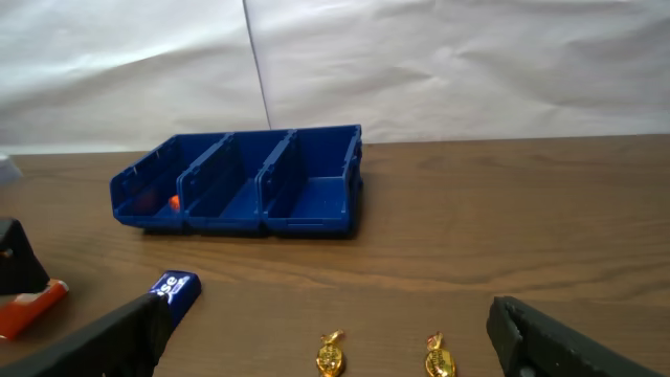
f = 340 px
**Is 100 millimetres more than the distance from the fingertips to the blue box @ (257, 181)? (Y/N)**
N.

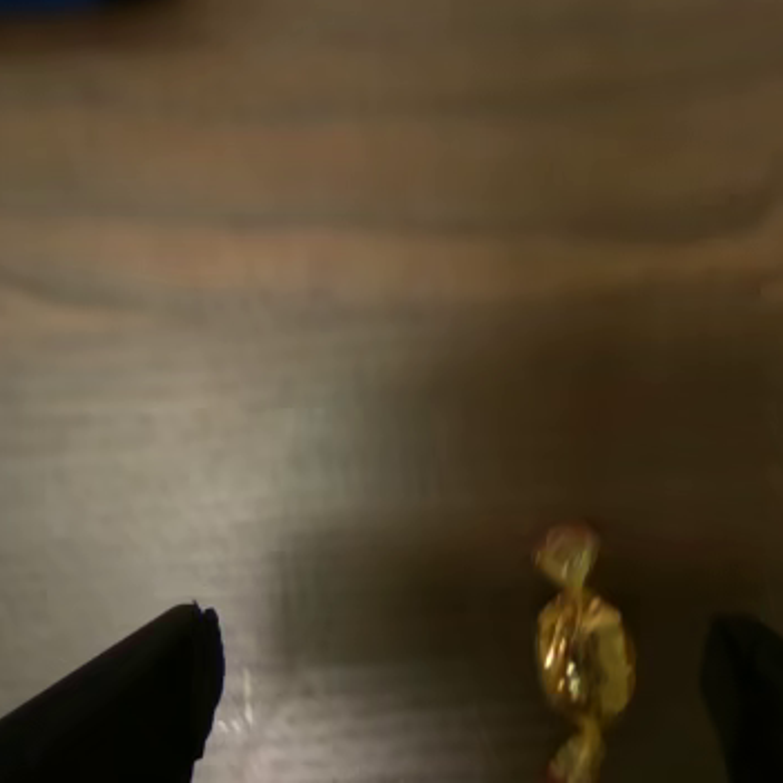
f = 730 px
**Is 46 millimetres more than the distance from the fingertips to the gold-wrapped candy? (Y/N)**
N.

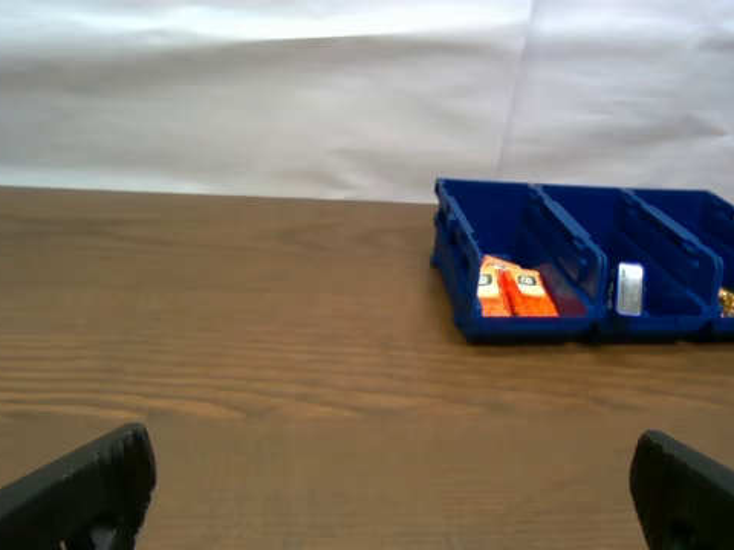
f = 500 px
**Is 190 millimetres more than the distance from the fingertips to the blue box @ (568, 229)? (Y/N)**
N.

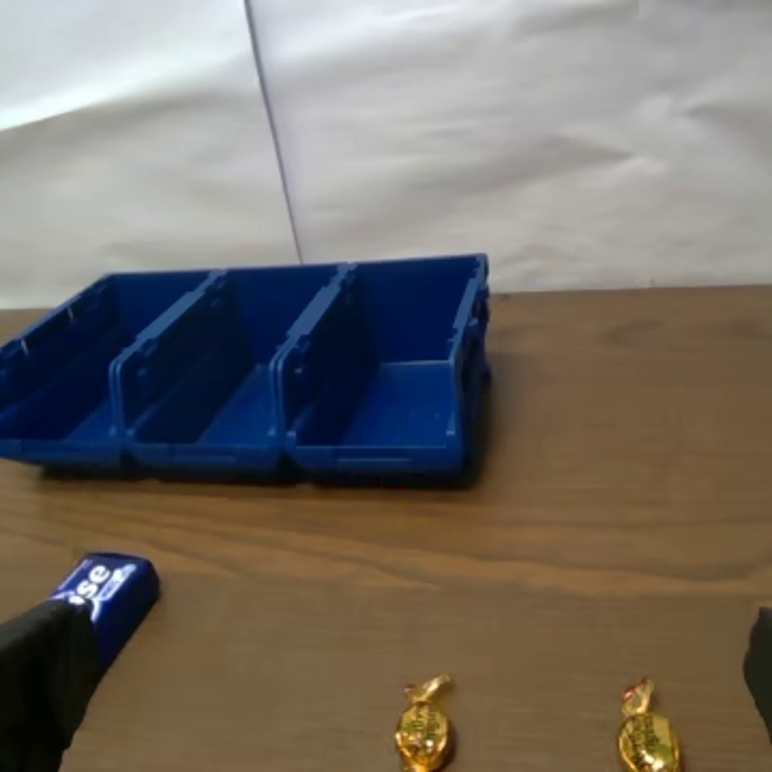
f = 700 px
**Is 200 millimetres more than the distance from the fingertips to the blue tray @ (241, 372)? (Y/N)**
N.

